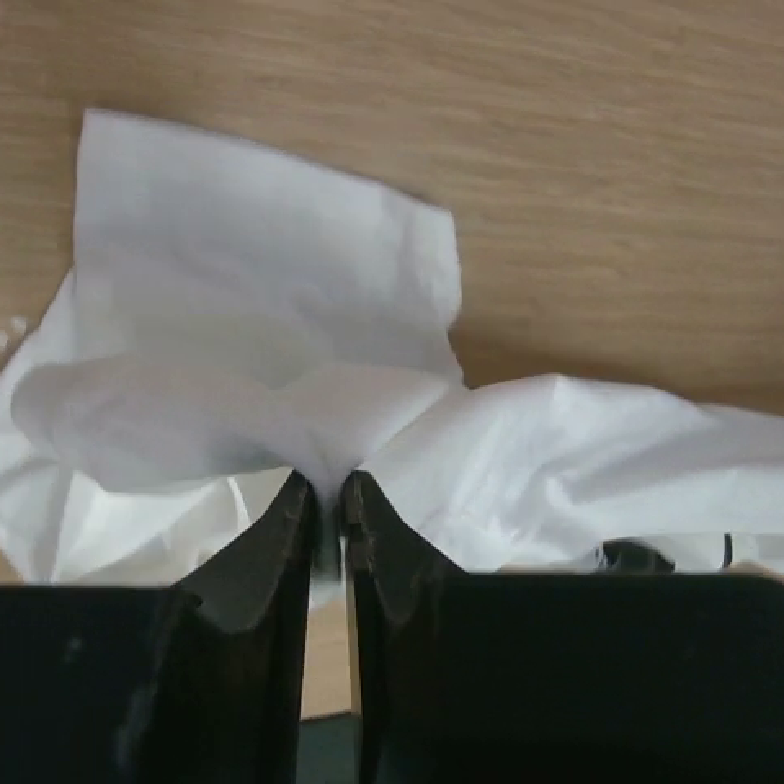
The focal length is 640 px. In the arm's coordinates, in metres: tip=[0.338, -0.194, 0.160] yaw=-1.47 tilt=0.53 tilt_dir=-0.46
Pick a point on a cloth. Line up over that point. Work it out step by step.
Cloth: at (249, 312)
Going straight down, the gripper lands at: (231, 298)
Error right in the image ≈ 0.007 m
Error up in the image ≈ -0.007 m
Image right, in the arm's axes = (cos(yaw), sin(yaw)) = (cos(-1.47), sin(-1.47)) = (0.101, -0.995)
Image up, in the arm's axes = (-sin(yaw), cos(yaw)) = (0.995, 0.101)
Move = error right × image right + error up × image up = 0.007 × (0.101, -0.995) + (-0.007) × (0.995, 0.101) = (-0.006, -0.008) m
New position = tip + move = (0.338, -0.194) + (-0.006, -0.008) = (0.332, -0.202) m
Distance to move = √((-0.006)² + (-0.008)²) = 0.010 m
Lined up before the move (within 0.02 m)? 0.010 < 0.02, so yes
